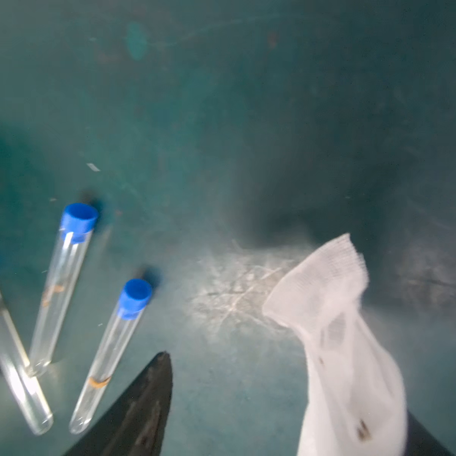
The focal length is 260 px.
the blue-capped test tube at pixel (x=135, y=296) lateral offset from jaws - left 0.07 m
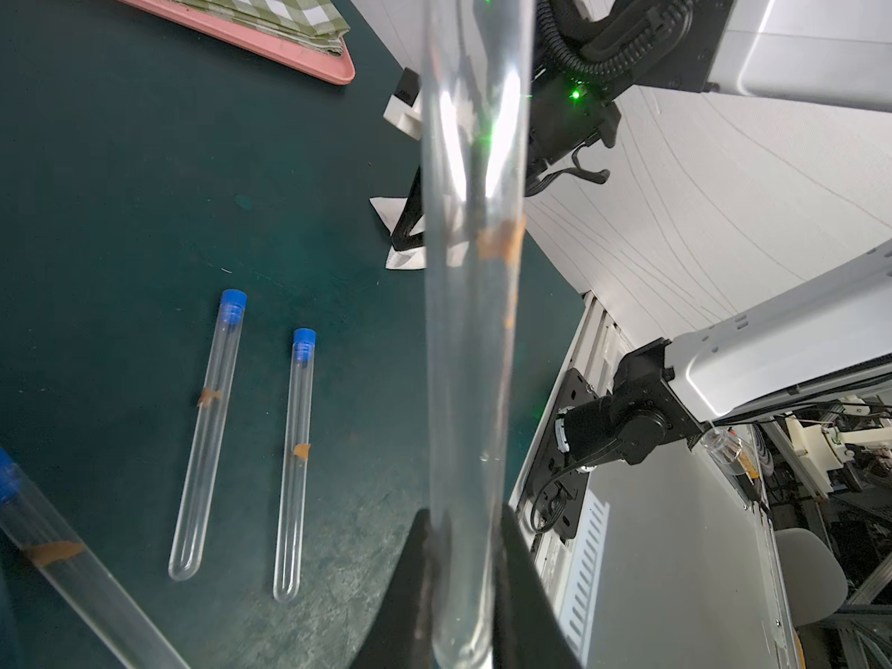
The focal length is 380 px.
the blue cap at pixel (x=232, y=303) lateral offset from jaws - left 0.15 m
